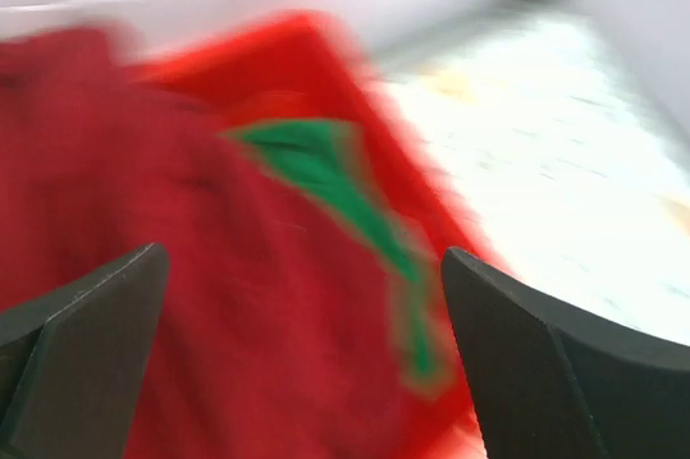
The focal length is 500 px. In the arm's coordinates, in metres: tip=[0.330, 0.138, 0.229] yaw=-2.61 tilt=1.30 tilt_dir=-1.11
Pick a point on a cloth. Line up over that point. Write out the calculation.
Cloth: at (49, 166)
Going straight down, the gripper lands at: (240, 323)
Offset right in the picture ≈ -0.096 m
Offset up in the picture ≈ 0.061 m
Picture right, in the arm's axes = (cos(yaw), sin(yaw)) = (cos(-2.61), sin(-2.61)) = (-0.862, -0.507)
Picture up, in the arm's axes = (-sin(yaw), cos(yaw)) = (0.507, -0.862)
Move = offset right × picture right + offset up × picture up = -0.096 × (-0.862, -0.507) + 0.061 × (0.507, -0.862) = (0.114, -0.004) m
New position = tip + move = (0.330, 0.138) + (0.114, -0.004) = (0.444, 0.134) m
Length of the move = √(0.114² + (-0.004)²) = 0.114 m
Lined up already (within 0.02 m)? 0.114 ≥ 0.02, so no
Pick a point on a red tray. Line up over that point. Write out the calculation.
Red tray: at (293, 65)
Going straight down, the gripper lands at: (240, 323)
Offset right in the picture ≈ 0.032 m
Offset up in the picture ≈ 0.188 m
Picture right, in the arm's axes = (cos(yaw), sin(yaw)) = (cos(-2.61), sin(-2.61)) = (-0.862, -0.507)
Picture up, in the arm's axes = (-sin(yaw), cos(yaw)) = (0.507, -0.862)
Move = offset right × picture right + offset up × picture up = 0.032 × (-0.862, -0.507) + 0.188 × (0.507, -0.862) = (0.068, -0.178) m
New position = tip + move = (0.330, 0.138) + (0.068, -0.178) = (0.398, -0.040) m
Length of the move = √(0.068² + (-0.178)²) = 0.191 m
Lined up already (within 0.02 m)? 0.191 ≥ 0.02, so no
